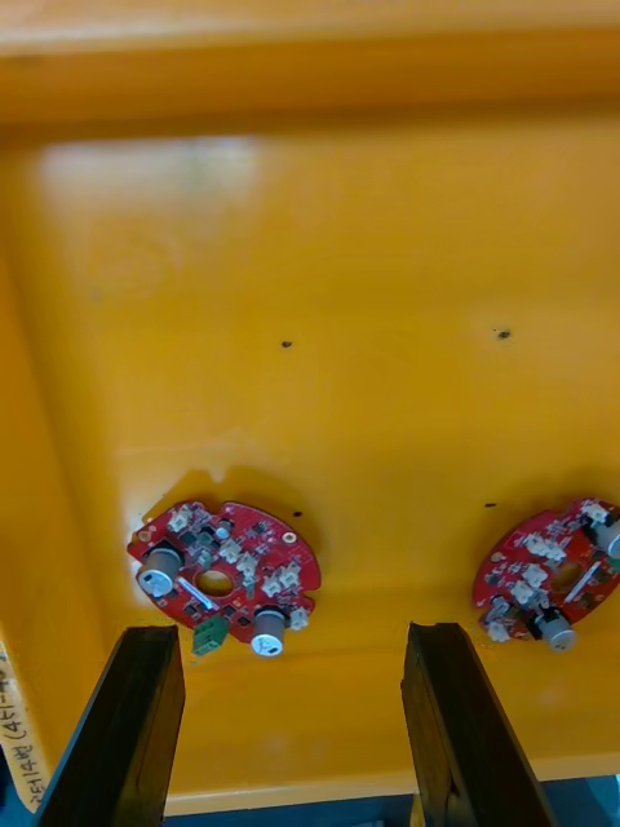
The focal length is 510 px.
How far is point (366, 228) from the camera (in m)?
0.201
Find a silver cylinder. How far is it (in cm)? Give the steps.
Pixel: (160, 570)
Edge pixels: (148, 594), (170, 550)
Apparent size = sqrt((170 - 148)**2 + (594 - 550)**2) = 49 px
Real size ~ 2.2 cm
Depth = focal length * real size / apparent size = 510 * 2.2 / 49 = 22.9 cm
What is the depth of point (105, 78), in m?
0.139
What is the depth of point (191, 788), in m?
0.225
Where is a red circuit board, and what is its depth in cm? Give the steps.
Pixel: (271, 547)
Edge pixels: (130, 542), (307, 590)
Apparent size = sqrt((307 - 130)**2 + (590 - 542)**2) = 183 px
Real size ~ 8.9 cm
Depth = focal length * real size / apparent size = 510 * 8.9 / 183 = 24.8 cm
